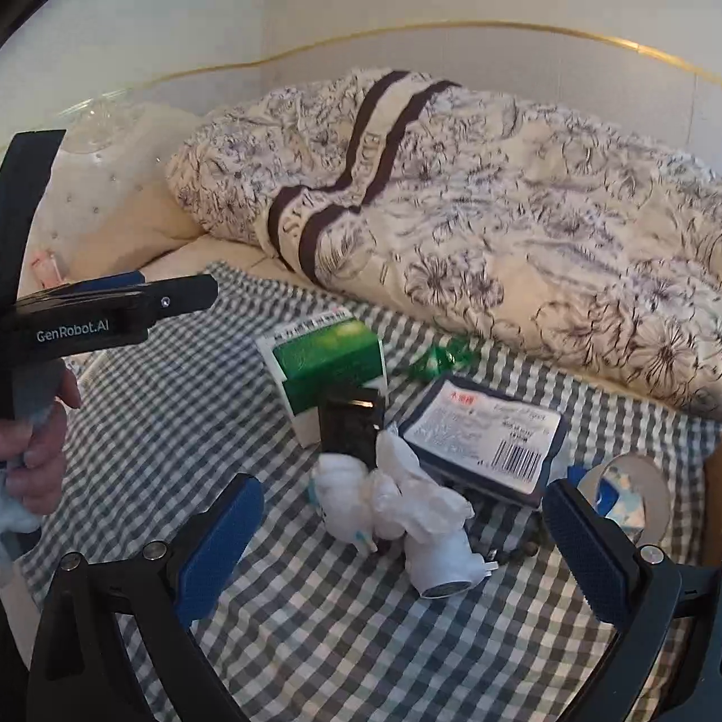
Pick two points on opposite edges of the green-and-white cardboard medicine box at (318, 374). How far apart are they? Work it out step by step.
Actual span ≈ 8.9 cm
Opposite edges: (279, 392), (382, 348)
Span in pixels = √((382 − 279)² + (392 − 348)²) = 112 px
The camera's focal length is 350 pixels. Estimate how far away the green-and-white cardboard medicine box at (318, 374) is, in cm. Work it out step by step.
Depth = focal length × actual span ÷ span in pixels = 350 × 8.9 ÷ 112 = 27.8 cm
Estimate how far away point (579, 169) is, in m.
0.461
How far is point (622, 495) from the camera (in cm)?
22.8
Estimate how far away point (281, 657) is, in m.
0.159
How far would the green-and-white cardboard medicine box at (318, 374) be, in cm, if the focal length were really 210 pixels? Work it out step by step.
Depth = focal length × actual span ÷ span in pixels = 210 × 8.9 ÷ 112 = 16.7 cm
